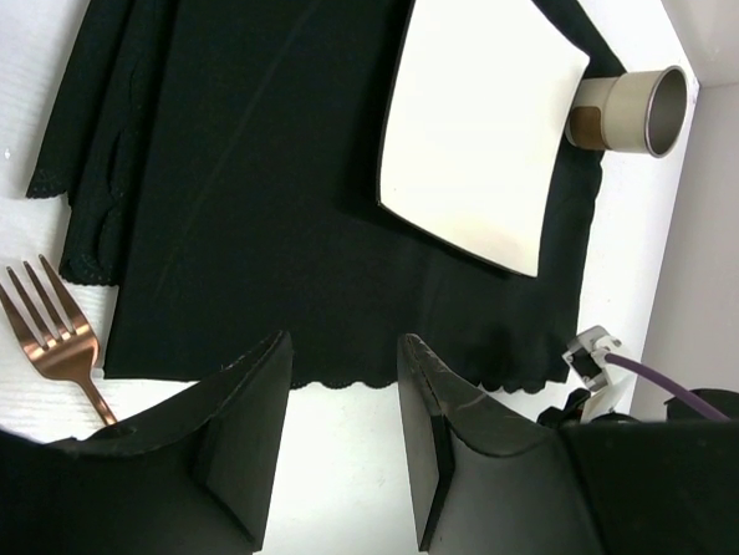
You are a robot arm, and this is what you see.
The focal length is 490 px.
**How far away does the point at x=194, y=378 sit from the point where this was shot? Round it.**
25 cm.

**How far away does the copper fork at pixel x=45, y=326 sit from the point where this was shot? Round it.**
21 cm.

**How far away does the point at x=528, y=351 sit from the point where this was shot? Round it.**
46 cm.

**How far away does the point at x=154, y=90 sit from the point where this was shot? Round it.**
22 cm.

**How far away does the point at x=691, y=19 sit from the point where this was shot? Round it.**
66 cm.

**How far away does the point at x=431, y=330 sit from the point where this was shot? Round it.**
37 cm.

**How far away does the point at x=455, y=337 sit from the point where this was shot? Round it.**
39 cm.

